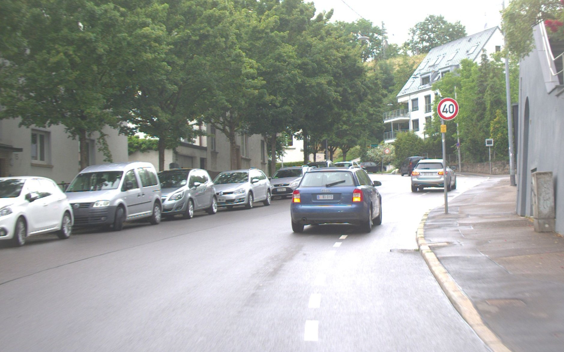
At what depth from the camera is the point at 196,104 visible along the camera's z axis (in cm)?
3999

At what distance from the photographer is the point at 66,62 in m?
28.5

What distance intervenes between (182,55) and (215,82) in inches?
128

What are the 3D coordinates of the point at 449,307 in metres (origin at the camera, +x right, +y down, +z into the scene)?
(1.79, 1.40, 11.00)

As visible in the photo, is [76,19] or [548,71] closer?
[548,71]

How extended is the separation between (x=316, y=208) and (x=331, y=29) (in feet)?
119

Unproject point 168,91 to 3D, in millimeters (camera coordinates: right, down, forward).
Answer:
(-4103, -3035, 37252)

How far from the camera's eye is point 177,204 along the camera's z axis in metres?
31.4

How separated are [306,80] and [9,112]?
20275 mm

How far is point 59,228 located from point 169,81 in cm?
1267

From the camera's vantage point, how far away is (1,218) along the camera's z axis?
2058cm

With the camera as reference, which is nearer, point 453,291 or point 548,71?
point 453,291

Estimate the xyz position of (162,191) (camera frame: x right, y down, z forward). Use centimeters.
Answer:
(-338, 43, 2904)

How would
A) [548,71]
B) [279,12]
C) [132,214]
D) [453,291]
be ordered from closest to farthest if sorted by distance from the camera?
1. [453,291]
2. [548,71]
3. [132,214]
4. [279,12]

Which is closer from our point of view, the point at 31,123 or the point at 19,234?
the point at 19,234

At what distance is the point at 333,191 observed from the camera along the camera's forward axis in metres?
21.1

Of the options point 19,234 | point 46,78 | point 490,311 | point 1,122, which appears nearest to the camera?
point 490,311

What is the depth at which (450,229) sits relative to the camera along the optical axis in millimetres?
21245

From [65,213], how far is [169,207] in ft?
22.5

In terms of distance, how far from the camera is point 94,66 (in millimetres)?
29245

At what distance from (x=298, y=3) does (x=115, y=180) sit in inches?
1043

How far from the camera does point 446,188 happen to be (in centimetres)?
4526

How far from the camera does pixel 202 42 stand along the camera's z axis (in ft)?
121
